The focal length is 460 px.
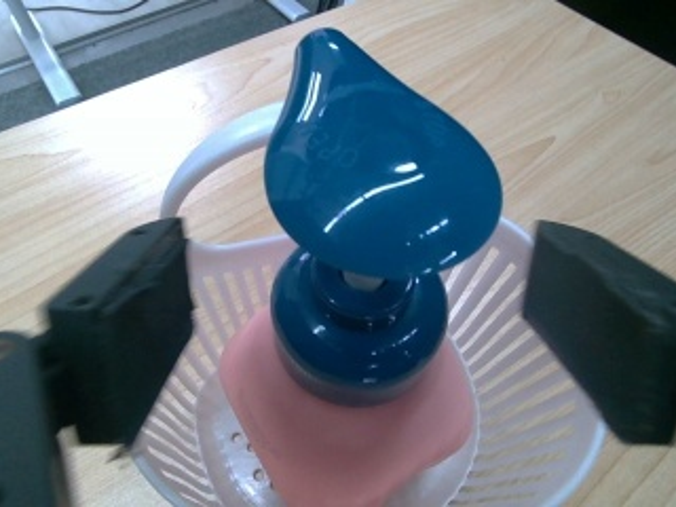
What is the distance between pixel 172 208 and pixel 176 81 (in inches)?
10.42

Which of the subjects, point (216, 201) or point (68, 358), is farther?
point (216, 201)

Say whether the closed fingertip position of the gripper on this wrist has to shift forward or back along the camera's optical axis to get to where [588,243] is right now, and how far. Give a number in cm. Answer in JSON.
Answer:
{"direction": "back", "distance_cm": 2.2}

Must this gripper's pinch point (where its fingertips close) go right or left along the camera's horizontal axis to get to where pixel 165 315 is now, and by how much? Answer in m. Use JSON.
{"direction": "left", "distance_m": 0.040}

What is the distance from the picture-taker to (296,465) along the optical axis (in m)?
0.113

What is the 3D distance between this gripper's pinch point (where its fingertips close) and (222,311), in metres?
0.076

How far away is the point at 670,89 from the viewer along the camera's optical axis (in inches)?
13.98

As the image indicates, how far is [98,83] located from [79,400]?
1.509 m

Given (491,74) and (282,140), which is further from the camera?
(491,74)

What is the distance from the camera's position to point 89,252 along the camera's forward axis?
25.2 cm

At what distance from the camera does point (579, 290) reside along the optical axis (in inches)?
3.32

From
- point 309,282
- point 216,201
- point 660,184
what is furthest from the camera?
point 660,184

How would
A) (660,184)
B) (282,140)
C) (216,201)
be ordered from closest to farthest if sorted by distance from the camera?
1. (282,140)
2. (216,201)
3. (660,184)

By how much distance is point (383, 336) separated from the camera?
0.089 meters

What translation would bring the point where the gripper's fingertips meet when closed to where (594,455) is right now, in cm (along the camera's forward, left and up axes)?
(0.4, -5.7, -4.9)

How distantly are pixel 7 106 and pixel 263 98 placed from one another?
130.4 cm

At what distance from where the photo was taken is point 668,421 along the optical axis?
0.071 metres

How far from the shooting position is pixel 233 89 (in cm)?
33.5

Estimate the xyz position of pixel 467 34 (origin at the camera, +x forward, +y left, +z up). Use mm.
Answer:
(386, -109, 184)

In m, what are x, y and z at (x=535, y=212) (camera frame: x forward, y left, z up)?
(0.281, -0.120, 0.025)

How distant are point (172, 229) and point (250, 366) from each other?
4.6cm

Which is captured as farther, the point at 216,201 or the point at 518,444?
the point at 216,201

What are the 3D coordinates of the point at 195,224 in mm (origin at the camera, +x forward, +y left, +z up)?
(267, 84, 17)

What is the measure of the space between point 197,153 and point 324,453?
0.079 metres

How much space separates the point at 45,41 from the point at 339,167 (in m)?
1.706

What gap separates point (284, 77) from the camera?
345mm

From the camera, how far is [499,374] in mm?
179
